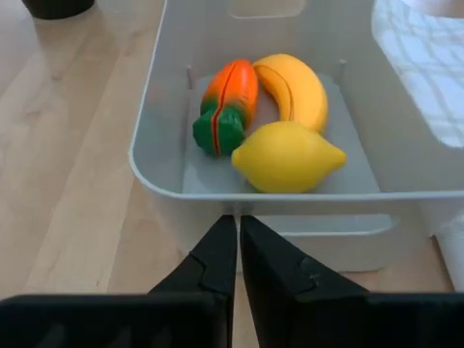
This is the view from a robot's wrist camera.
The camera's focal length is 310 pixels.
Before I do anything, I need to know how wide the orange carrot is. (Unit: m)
0.037
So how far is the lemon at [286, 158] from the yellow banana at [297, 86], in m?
0.066
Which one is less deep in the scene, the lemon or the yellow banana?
lemon
